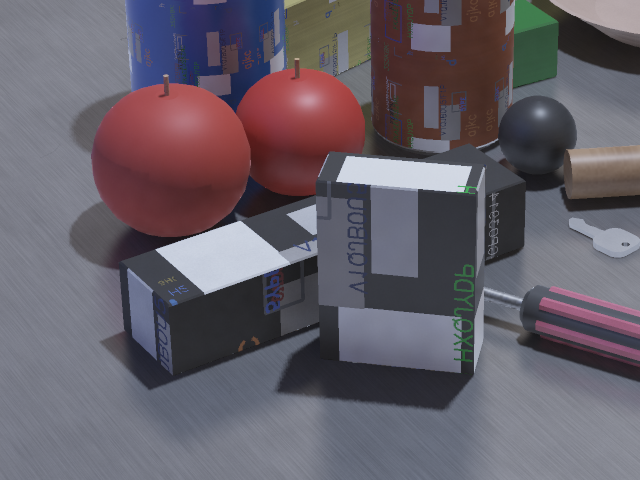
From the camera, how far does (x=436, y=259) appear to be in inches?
38.12

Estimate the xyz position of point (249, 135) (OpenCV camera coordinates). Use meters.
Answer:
(-0.035, -0.051, 1.107)

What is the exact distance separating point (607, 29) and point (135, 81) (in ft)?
0.876

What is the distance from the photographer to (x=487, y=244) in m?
1.072

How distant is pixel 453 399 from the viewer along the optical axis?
980 millimetres

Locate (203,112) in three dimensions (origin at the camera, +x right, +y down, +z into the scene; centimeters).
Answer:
(-5.5, -6.1, 107.1)

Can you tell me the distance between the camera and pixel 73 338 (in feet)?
3.372

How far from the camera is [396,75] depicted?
45.23 inches

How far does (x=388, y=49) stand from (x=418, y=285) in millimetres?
205

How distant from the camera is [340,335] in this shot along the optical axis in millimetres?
999

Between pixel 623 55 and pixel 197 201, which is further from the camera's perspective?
pixel 623 55

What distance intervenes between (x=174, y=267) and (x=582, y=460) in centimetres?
20.3

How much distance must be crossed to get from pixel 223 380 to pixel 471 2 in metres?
0.248

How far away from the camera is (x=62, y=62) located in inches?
50.02

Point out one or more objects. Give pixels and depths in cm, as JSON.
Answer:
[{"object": "ball", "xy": [537, 134], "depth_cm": 112.3}, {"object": "key", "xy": [608, 238], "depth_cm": 108.7}]

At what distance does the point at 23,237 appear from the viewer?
1.106 m

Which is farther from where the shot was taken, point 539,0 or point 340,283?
point 539,0

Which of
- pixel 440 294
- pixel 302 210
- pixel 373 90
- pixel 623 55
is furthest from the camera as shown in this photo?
pixel 623 55
